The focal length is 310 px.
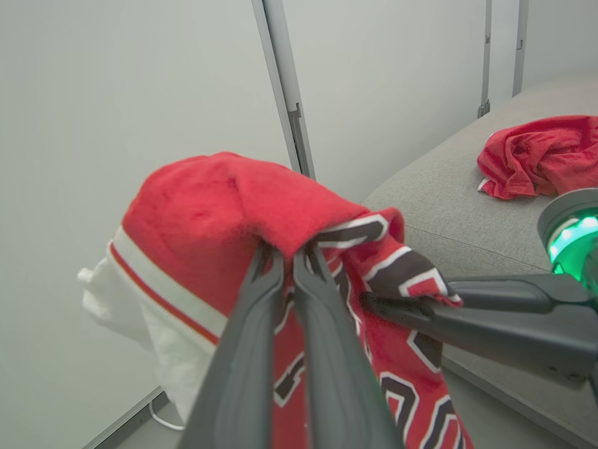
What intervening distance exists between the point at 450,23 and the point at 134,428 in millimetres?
1505

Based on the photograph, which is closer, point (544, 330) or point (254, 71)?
point (544, 330)

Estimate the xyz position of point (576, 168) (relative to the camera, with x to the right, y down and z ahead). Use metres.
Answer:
(0.354, -0.071, 0.376)

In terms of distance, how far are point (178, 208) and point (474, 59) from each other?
4.977 feet

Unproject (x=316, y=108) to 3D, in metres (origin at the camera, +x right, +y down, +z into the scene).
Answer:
(0.044, -0.292, 0.755)

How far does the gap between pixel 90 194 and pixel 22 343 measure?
0.849 feet

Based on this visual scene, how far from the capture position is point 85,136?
45.3 cm

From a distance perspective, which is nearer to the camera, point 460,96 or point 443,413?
point 443,413

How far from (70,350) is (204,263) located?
58.9 centimetres

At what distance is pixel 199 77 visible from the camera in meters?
0.55

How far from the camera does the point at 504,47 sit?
1.25m

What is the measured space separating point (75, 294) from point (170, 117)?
0.34m

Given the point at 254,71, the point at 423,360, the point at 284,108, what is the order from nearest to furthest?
the point at 423,360 < the point at 254,71 < the point at 284,108

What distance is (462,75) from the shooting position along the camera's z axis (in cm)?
119.3

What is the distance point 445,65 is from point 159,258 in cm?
129.0

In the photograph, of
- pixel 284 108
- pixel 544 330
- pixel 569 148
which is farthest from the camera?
pixel 284 108

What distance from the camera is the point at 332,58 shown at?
739mm

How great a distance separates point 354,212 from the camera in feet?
0.34

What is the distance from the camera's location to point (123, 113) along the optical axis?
0.48m

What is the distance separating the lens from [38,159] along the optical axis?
16.59 inches

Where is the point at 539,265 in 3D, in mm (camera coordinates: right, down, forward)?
(288, 49, 361)

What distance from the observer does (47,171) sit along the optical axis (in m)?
0.43

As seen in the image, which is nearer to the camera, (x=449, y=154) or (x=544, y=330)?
(x=544, y=330)
